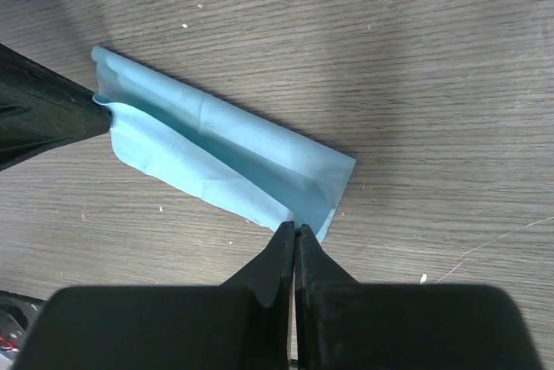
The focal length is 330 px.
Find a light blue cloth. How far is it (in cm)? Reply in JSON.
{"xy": [245, 165], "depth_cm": 16.4}
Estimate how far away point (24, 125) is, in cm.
13.7
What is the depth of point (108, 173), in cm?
20.8
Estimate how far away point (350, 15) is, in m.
0.120
